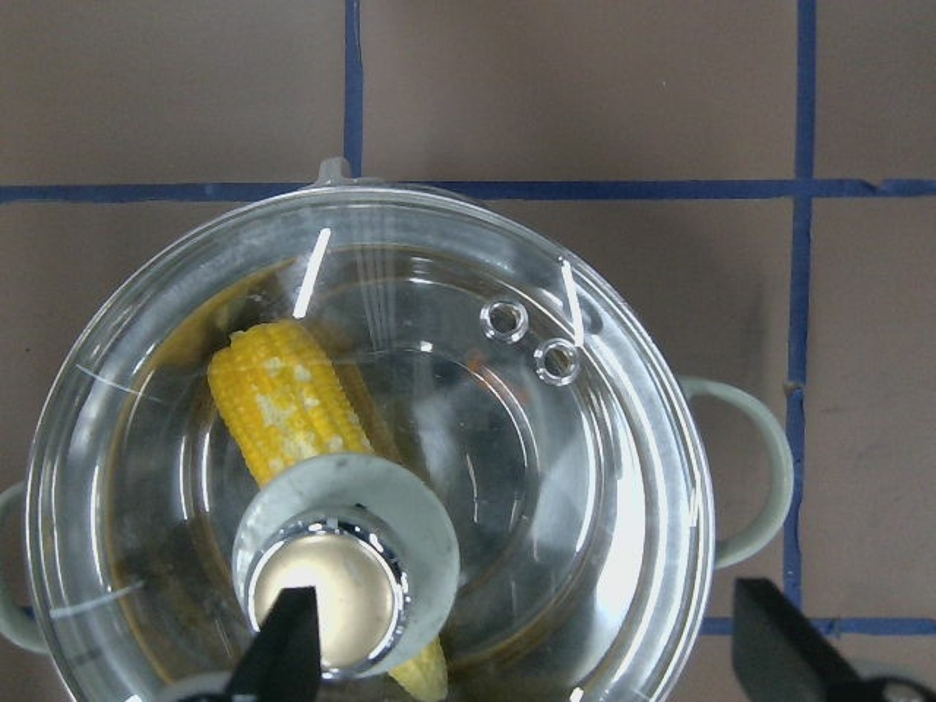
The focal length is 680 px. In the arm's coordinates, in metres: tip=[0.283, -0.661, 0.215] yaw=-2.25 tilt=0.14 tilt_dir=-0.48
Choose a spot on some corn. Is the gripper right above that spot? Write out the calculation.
Corn: at (281, 398)
Where the gripper would land: (507, 477)
Offset right in the image ~ -0.093 m
Offset up in the image ~ 0.044 m
Image right, in the arm's axes = (cos(yaw), sin(yaw)) = (cos(-2.25), sin(-2.25)) = (-0.628, -0.778)
Image up, in the arm's axes = (-sin(yaw), cos(yaw)) = (0.778, -0.628)
Move = offset right * image right + offset up * image up = -0.093 * (-0.628, -0.778) + 0.044 * (0.778, -0.628) = (0.093, 0.045) m
New position = tip + move = (0.283, -0.661) + (0.093, 0.045) = (0.376, -0.616) m
Distance to move = sqrt(0.093**2 + 0.045**2) = 0.103 m
Lined up (within 0.02 m)? 0.103 >= 0.02, so no
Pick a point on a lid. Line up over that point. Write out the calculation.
Lid: at (499, 376)
Where the gripper would land: (507, 477)
Offset right in the image ~ -0.003 m
Offset up in the image ~ 0.050 m
Image right, in the arm's axes = (cos(yaw), sin(yaw)) = (cos(-2.25), sin(-2.25)) = (-0.628, -0.778)
Image up, in the arm's axes = (-sin(yaw), cos(yaw)) = (0.778, -0.628)
Move = offset right * image right + offset up * image up = -0.003 * (-0.628, -0.778) + 0.050 * (0.778, -0.628) = (0.041, -0.029) m
New position = tip + move = (0.283, -0.661) + (0.041, -0.029) = (0.324, -0.690) m
Distance to move = sqrt(0.041**2 + (-0.029)**2) = 0.050 m
Lined up before the move (within 0.02 m)? 0.050 >= 0.02, so no
